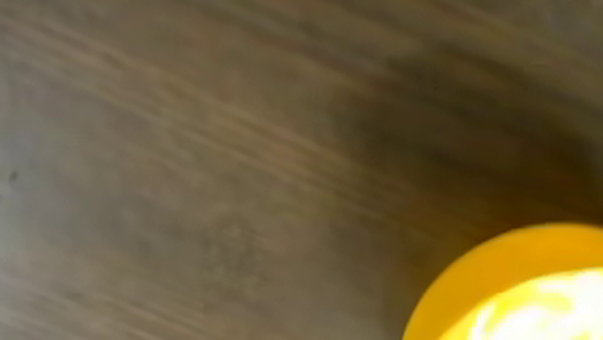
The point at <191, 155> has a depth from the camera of 151mm.
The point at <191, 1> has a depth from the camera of 145mm.
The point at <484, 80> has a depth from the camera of 141mm.
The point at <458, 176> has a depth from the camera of 145mm.
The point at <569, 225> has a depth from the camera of 135mm.
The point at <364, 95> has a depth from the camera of 144mm.
